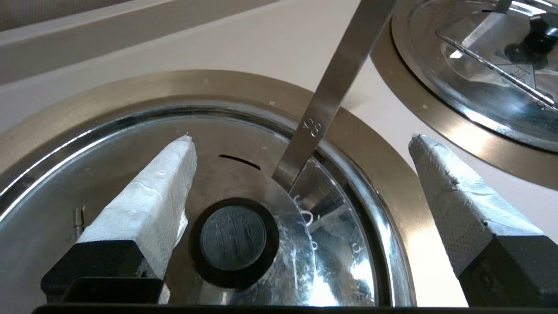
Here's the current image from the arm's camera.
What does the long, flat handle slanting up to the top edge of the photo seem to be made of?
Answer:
Shiny metal
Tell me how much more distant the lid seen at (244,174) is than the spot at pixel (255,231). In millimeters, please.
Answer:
Approx. 35 millimetres.
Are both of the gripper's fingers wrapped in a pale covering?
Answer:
Yes, both fingers have a pale, whitish wrapping.
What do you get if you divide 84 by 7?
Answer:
Dividing 84 by 7 gives 12.
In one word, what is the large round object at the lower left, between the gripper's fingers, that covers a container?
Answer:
Lid
